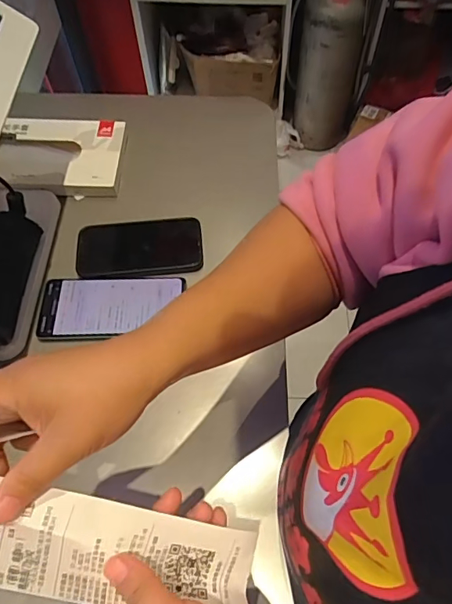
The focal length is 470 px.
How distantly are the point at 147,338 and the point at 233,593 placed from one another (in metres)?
0.17

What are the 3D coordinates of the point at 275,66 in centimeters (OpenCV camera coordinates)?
(17.0, -80.3, 158.3)

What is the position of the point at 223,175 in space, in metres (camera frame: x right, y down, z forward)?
(-0.004, -0.198, 0.733)

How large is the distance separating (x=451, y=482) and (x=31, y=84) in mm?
1697

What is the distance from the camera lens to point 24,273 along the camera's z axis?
537 mm

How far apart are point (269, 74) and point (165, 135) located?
109.9cm

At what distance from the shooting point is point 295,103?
176.0cm

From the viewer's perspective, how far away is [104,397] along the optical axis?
259 millimetres

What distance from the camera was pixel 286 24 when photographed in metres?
1.51

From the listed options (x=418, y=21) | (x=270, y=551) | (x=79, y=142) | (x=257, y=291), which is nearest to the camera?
(x=257, y=291)

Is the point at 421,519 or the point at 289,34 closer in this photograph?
the point at 421,519

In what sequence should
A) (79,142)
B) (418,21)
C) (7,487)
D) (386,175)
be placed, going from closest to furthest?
(7,487) → (386,175) → (79,142) → (418,21)

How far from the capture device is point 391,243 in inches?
11.86

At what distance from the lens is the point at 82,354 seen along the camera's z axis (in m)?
0.27

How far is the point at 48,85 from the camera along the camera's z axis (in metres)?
1.64

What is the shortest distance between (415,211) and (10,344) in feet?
1.42

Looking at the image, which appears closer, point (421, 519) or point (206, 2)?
point (421, 519)

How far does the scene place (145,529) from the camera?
0.929ft

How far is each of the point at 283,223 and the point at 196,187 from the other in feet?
1.39

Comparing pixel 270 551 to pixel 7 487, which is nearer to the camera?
pixel 7 487

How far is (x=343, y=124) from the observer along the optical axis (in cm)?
171.9

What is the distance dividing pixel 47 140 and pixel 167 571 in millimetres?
567

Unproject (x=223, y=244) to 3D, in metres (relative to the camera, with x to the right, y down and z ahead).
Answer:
(-0.004, -0.097, 0.799)
